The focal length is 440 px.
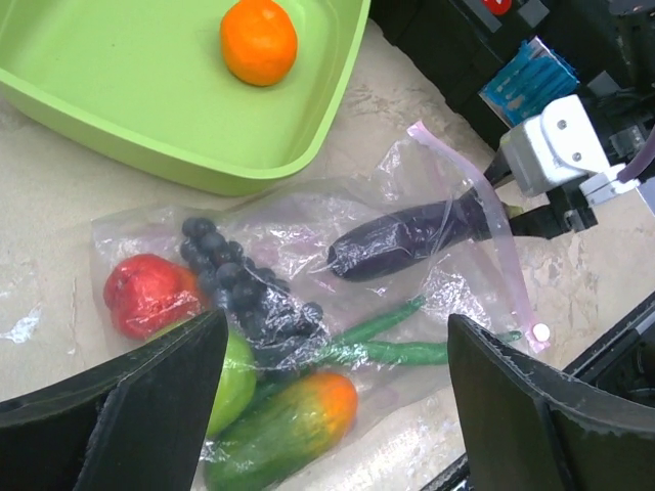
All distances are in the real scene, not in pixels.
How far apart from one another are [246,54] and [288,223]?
0.627ft

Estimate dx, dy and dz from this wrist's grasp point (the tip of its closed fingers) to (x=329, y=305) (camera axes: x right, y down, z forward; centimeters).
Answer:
(-0.1, 1.9, 18.2)

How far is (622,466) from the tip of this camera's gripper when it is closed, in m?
0.104

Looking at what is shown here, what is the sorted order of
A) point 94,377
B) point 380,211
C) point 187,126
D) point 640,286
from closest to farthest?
point 94,377 → point 380,211 → point 187,126 → point 640,286

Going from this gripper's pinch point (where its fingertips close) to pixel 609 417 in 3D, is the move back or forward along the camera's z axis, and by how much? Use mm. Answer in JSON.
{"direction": "back", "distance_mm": 87}

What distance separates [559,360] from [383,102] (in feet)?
1.178

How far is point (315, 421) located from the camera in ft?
0.976

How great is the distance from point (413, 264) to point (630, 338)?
0.369 m

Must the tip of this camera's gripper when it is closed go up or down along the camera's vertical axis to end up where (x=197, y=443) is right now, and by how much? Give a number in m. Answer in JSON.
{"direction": "down", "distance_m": 0.029}

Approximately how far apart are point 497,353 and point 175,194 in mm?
342

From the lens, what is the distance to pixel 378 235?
0.339 metres

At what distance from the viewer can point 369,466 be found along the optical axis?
359mm

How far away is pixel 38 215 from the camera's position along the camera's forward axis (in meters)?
0.345

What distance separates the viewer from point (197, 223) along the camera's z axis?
0.339m

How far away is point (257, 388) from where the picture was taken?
0.971ft

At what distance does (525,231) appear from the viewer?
1.101 ft

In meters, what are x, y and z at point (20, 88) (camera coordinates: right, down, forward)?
(-0.196, -0.101, 0.295)

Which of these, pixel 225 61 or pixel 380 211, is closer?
pixel 380 211

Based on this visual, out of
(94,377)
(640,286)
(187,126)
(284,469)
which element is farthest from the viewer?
(640,286)

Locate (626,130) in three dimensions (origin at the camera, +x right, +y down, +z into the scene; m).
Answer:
(0.198, -0.076, 0.277)

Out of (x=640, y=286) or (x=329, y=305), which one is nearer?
(x=329, y=305)

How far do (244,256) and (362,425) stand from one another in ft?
0.551

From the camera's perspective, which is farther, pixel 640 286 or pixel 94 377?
pixel 640 286

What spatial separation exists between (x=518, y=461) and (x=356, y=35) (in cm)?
42.8

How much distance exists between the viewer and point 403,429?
0.381m

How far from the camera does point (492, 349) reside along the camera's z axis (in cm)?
10.3

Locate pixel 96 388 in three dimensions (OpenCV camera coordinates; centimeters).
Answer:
(-4.3, 2.7, 8.4)
